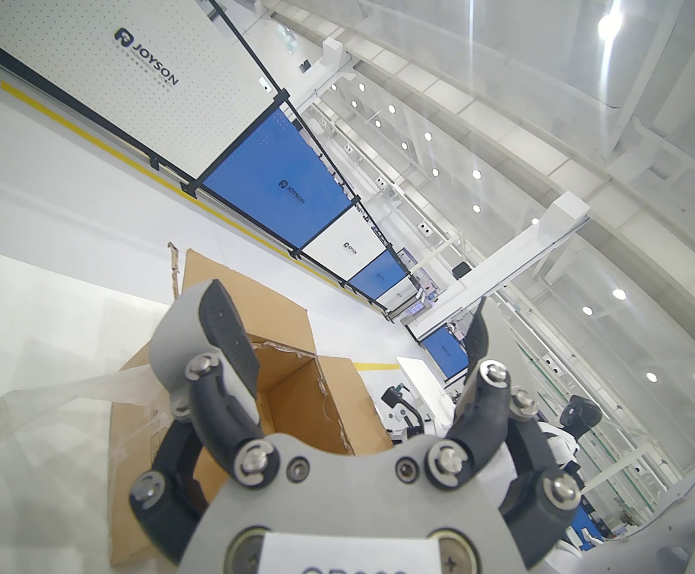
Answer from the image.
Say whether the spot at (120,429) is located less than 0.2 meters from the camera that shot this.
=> No.
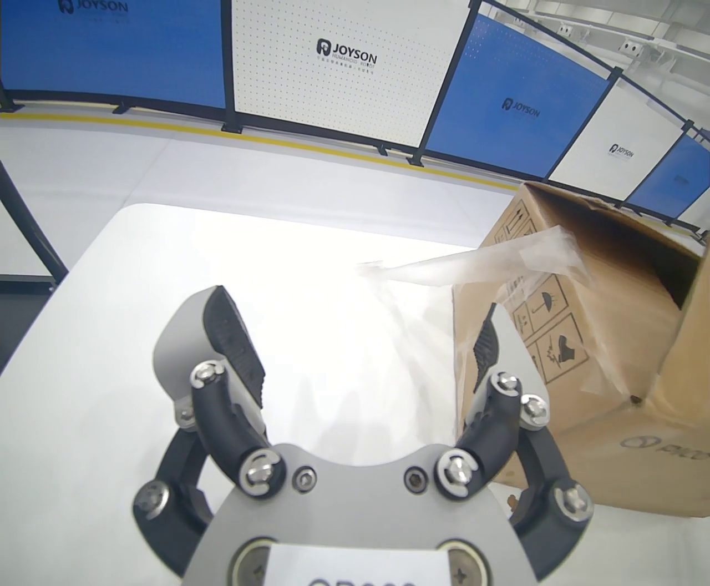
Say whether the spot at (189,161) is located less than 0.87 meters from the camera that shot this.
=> No.
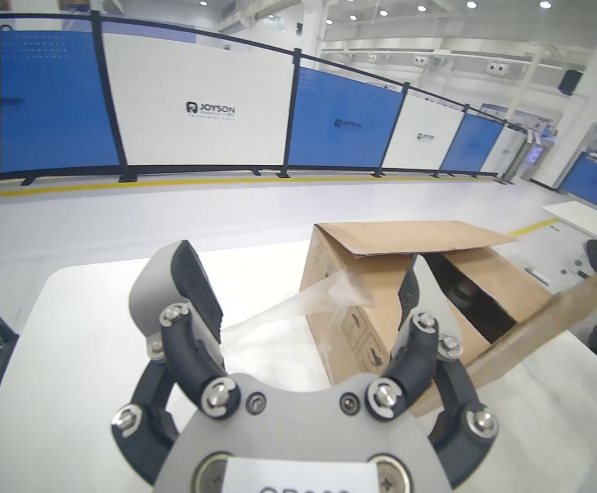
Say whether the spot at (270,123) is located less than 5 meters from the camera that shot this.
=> Yes.
